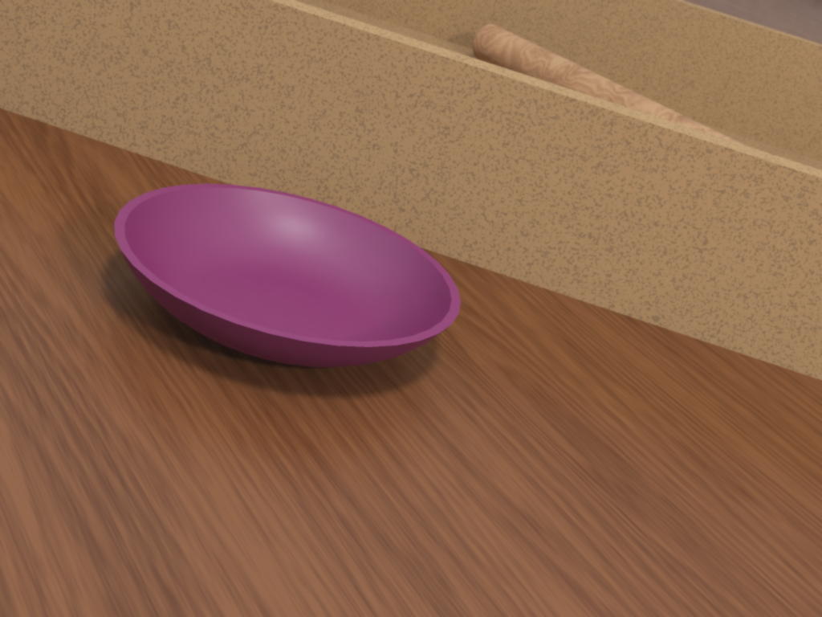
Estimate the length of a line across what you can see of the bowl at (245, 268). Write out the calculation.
True size ≈ 10.3 cm
Opposite edges: (116, 237), (454, 318)
Size in pixels = sqrt((454 - 116)^2 + (318 - 237)^2) = 348 px
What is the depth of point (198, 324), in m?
0.33
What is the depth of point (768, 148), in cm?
79.8
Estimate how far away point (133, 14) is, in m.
0.45
